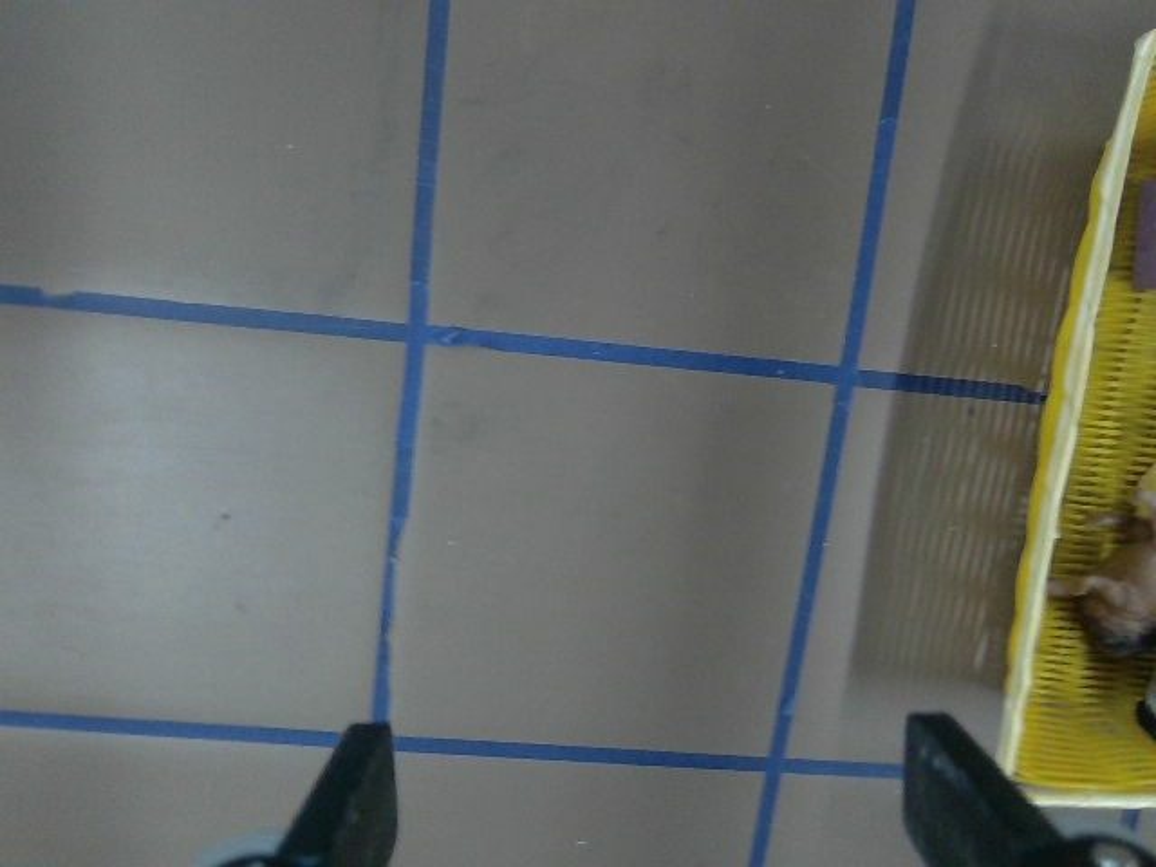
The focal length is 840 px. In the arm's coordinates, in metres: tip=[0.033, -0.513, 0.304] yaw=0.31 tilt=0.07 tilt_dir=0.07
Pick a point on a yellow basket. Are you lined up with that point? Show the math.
Yellow basket: pixel (1073, 745)
Spot straight below the gripper: (565, 466)
Offset right in the picture ≈ 0.288 m
Offset up in the picture ≈ -0.167 m
Picture right, in the arm's axes = (cos(yaw), sin(yaw)) = (cos(0.31), sin(0.31)) = (0.952, 0.305)
Picture up, in the arm's axes = (-sin(yaw), cos(yaw)) = (-0.305, 0.952)
Move = offset right * picture right + offset up * picture up = 0.288 * (0.952, 0.305) + (-0.167) * (-0.305, 0.952) = (0.325, -0.071) m
New position = tip + move = (0.033, -0.513) + (0.325, -0.071) = (0.358, -0.584) m
Length of the move = sqrt(0.325^2 + (-0.071)^2) = 0.333 m
Lined up (within 0.02 m)? 0.333 >= 0.02, so no
